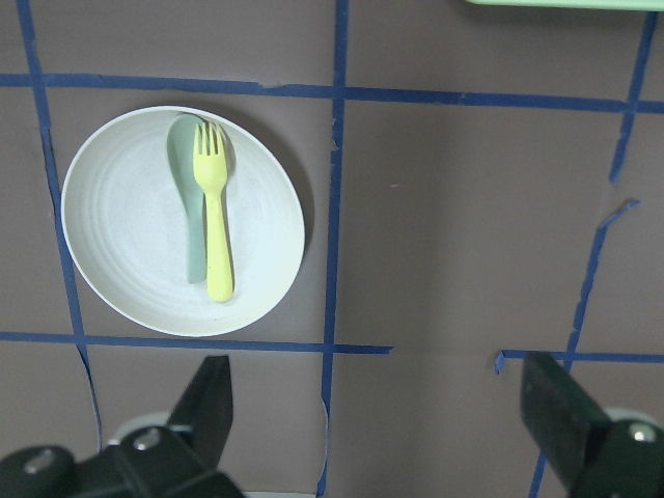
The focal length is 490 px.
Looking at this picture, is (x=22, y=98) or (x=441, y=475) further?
(x=441, y=475)

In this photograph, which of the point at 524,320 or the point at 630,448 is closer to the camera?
the point at 630,448

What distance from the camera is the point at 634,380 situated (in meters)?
0.495

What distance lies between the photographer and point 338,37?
1.234 feet

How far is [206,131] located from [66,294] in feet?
0.704

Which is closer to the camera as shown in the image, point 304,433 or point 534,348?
point 534,348

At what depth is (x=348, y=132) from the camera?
0.402 metres

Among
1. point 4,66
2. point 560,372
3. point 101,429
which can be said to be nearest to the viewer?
point 560,372

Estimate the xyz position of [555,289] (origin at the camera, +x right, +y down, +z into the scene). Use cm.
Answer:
(20.2, 4.0, 45.7)

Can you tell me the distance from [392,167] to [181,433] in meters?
0.334

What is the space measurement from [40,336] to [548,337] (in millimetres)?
492

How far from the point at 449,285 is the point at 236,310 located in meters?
0.199

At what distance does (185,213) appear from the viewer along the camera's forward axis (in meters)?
0.420

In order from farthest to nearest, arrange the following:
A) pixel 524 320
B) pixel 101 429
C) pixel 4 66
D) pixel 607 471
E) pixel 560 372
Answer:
pixel 101 429 → pixel 524 320 → pixel 4 66 → pixel 560 372 → pixel 607 471

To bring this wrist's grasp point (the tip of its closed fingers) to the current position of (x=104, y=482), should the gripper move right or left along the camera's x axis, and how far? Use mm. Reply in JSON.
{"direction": "left", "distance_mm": 57}

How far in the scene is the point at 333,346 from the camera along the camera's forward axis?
47.5 cm

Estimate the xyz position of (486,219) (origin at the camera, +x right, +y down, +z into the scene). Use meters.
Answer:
(0.129, -0.025, 0.431)

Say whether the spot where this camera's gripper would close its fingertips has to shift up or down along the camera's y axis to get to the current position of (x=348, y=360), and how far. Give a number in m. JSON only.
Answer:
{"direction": "down", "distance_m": 0.074}

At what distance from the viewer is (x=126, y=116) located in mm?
367

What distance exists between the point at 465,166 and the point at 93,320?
0.371 m

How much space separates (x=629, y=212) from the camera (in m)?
0.430

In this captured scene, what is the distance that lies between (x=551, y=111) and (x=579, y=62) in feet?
0.135

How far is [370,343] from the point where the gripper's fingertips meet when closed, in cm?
32.1

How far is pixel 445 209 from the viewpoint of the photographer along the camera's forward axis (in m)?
0.427

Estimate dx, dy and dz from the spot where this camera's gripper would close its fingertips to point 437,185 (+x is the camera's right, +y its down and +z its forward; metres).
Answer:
(0.072, -0.092, 0.260)

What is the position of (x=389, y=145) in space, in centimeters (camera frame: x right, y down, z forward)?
(4.1, -8.5, 40.6)

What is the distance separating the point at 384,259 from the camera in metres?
0.443
